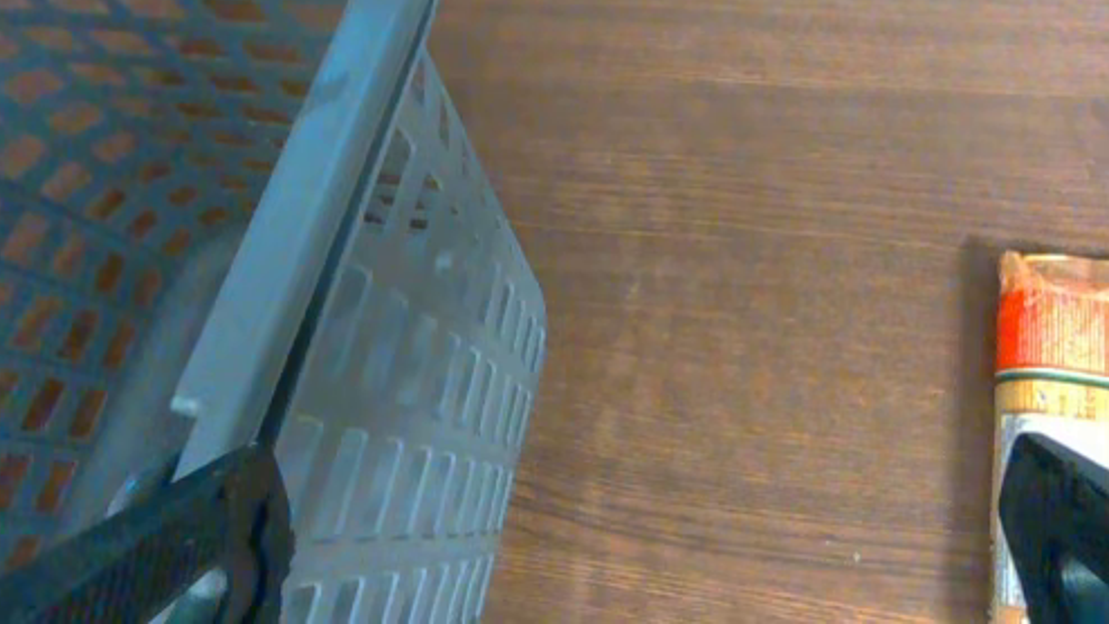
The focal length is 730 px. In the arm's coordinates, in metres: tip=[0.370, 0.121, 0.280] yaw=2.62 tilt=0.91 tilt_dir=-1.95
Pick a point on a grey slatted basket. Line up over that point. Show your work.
Grey slatted basket: pixel (111, 3)
Spot straight below the gripper: (748, 541)
Error right in the image ≈ -0.214 m
Error up in the image ≈ 0.173 m
Image right, in the arm's axes = (cos(yaw), sin(yaw)) = (cos(2.62), sin(2.62)) = (-0.867, 0.498)
Image up, in the arm's axes = (-sin(yaw), cos(yaw)) = (-0.498, -0.867)
Move = error right × image right + error up × image up = -0.214 × (-0.867, 0.498) + 0.173 × (-0.498, -0.867) = (0.099, -0.257) m
Goal = tip + move = (0.370, 0.121) + (0.099, -0.257) = (0.469, -0.136) m
Length of the move = √(0.099² + (-0.257)²) = 0.275 m
Lined up already (within 0.02 m)? 0.275 ≥ 0.02, so no
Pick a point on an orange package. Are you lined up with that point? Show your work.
Orange package: pixel (1103, 328)
Spot straight below the gripper: (748, 541)
Error right in the image ≈ 0.169 m
Error up in the image ≈ 0.090 m
Image right, in the arm's axes = (cos(yaw), sin(yaw)) = (cos(2.62), sin(2.62)) = (-0.867, 0.498)
Image up, in the arm's axes = (-sin(yaw), cos(yaw)) = (-0.498, -0.867)
Move = error right × image right + error up × image up = 0.169 × (-0.867, 0.498) + 0.090 × (-0.498, -0.867) = (-0.191, 0.006) m
Goal = tip + move = (0.370, 0.121) + (-0.191, 0.006) = (0.179, 0.127) m
Length of the move = √((-0.191)² + 0.006²) = 0.191 m
Lined up (within 0.02 m)? 0.191 ≥ 0.02, so no
